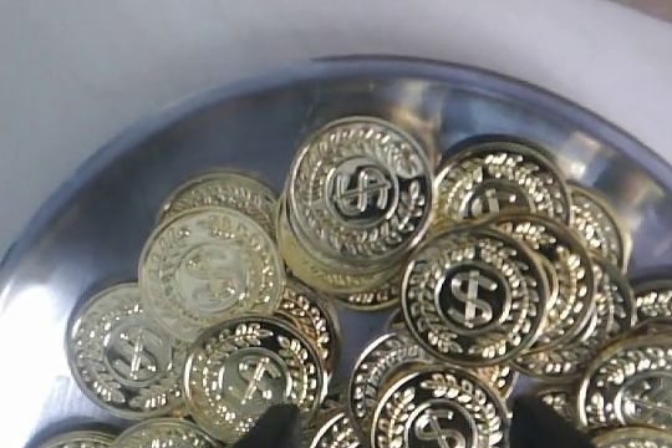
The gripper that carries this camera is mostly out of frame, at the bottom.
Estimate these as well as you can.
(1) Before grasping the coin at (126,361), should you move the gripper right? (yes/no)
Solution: No.
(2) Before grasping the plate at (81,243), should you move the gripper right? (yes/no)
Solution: No.
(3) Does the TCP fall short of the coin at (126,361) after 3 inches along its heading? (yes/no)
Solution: No.
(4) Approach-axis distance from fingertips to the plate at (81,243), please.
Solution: Approximately 4.6 centimeters.
